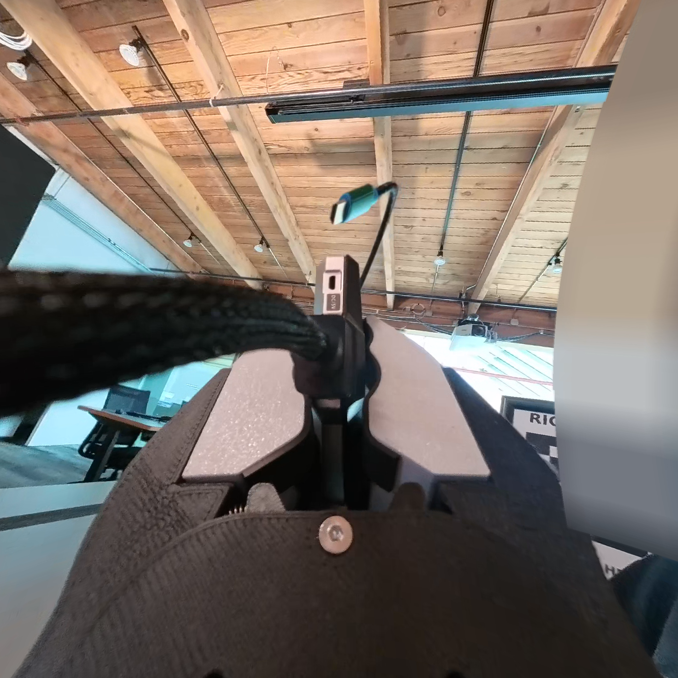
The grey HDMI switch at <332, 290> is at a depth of 0.11 metres.
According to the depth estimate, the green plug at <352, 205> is 0.10 metres from the camera.
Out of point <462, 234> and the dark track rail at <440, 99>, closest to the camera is the dark track rail at <440, 99>.
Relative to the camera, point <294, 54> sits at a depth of 2.08 metres.
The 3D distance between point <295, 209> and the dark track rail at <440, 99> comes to 2.12 metres.
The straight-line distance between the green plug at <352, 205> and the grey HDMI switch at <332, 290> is 0.03 metres.
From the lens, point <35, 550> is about 0.39 metres away.
